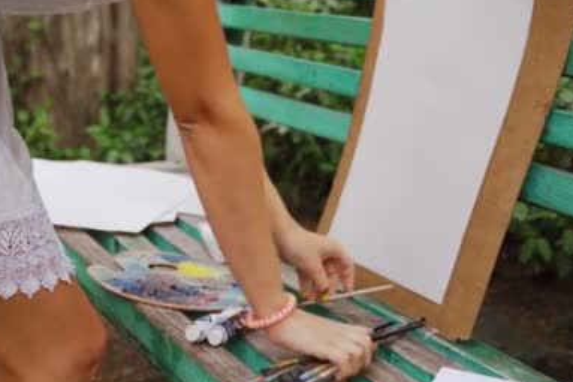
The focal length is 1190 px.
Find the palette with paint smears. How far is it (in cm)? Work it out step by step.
Position in the image: (171, 282)
Edge pixels: (89, 270), (243, 292)
Span in pixels = sqrt((243 - 89)**2 + (292 - 270)**2) = 156 px
True span ~ 22.3 cm
Distance from the camera = focal length * true span / span in pixels = 1190 * 22.3 / 156 = 170.1 cm
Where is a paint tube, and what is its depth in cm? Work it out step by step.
Position in the image: (210, 322)
Edge pixels: (186, 337), (241, 307)
Span in pixels = sqrt((241 - 186)**2 + (337 - 307)**2) = 63 px
True span ~ 8.0 cm
Distance from the camera = focal length * true span / span in pixels = 1190 * 8.0 / 63 = 151.1 cm
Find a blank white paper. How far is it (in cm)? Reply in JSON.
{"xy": [430, 129], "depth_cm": 176.5}
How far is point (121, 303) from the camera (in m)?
1.663
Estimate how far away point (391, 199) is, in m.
1.815
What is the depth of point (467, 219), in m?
1.673
